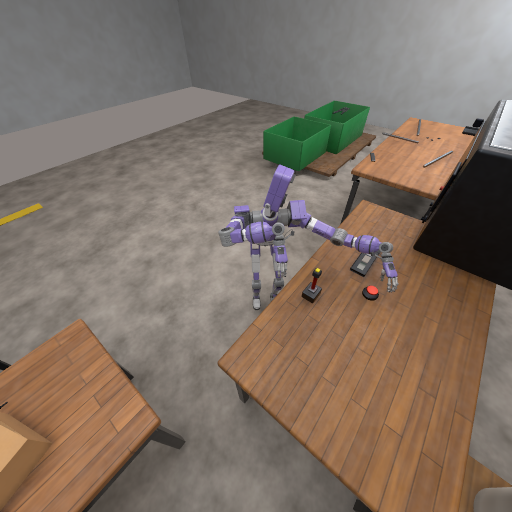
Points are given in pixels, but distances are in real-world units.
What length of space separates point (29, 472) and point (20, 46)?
869.9 centimetres

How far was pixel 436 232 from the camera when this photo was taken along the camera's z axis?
1.65 meters

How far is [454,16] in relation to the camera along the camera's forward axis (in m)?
4.27

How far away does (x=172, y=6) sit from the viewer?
24.602 feet

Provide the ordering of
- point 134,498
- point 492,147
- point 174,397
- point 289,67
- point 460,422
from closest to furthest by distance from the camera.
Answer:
point 460,422
point 492,147
point 134,498
point 174,397
point 289,67

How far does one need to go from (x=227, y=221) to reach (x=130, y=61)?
7550 mm

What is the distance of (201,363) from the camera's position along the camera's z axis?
210.2 centimetres

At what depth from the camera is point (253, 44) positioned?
6805mm

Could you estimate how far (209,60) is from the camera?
26.355ft

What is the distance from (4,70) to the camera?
553.1 centimetres

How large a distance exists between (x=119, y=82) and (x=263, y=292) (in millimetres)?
8626

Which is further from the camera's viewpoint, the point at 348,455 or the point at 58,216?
the point at 58,216

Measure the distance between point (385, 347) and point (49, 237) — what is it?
416.0cm

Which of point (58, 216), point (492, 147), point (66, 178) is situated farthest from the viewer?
point (66, 178)

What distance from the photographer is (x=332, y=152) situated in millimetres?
4638

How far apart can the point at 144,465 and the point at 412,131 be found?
16.024 ft

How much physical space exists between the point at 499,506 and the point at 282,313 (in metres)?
1.22

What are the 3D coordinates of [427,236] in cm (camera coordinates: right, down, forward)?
(123.5, -14.0, 170.4)

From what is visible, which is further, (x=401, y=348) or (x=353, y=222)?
(x=353, y=222)

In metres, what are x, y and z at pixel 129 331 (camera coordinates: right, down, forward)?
(-1.239, 0.740, 2.318)

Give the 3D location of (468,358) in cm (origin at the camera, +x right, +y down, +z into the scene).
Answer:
(115.0, 55.5, 128.1)

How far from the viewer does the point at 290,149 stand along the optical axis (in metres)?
4.02

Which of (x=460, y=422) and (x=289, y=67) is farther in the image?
(x=289, y=67)
